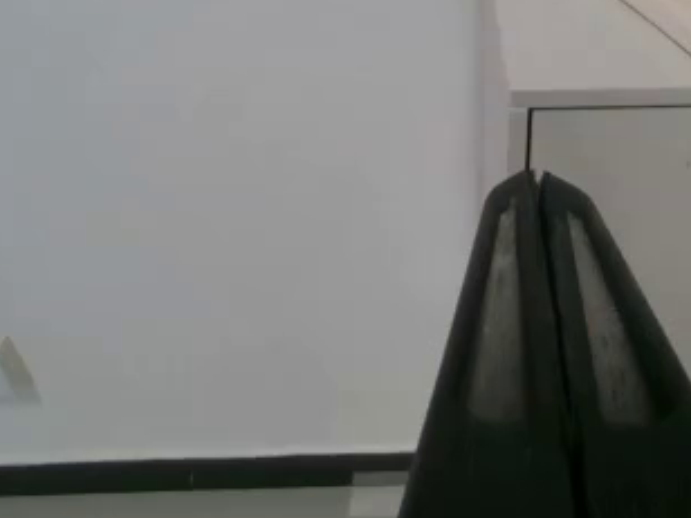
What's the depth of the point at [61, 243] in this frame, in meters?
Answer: Approximately 0.67 m.
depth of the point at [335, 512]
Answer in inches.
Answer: The camera is 34 in from the point at [335, 512].
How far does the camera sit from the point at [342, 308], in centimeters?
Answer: The point at [342, 308] sits about 70 cm away.
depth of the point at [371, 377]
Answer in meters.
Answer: Its depth is about 0.76 m.
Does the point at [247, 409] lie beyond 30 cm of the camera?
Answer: yes
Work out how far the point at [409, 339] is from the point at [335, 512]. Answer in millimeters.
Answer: approx 256 mm
